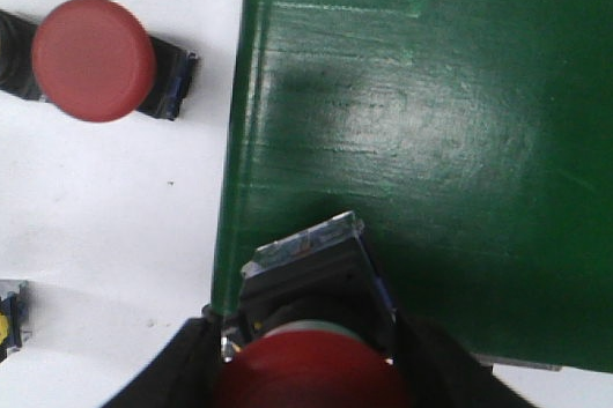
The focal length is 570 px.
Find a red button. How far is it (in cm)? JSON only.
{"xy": [93, 52], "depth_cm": 18.0}
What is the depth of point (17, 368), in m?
0.287
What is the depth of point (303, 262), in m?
0.139
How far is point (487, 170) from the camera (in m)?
0.192
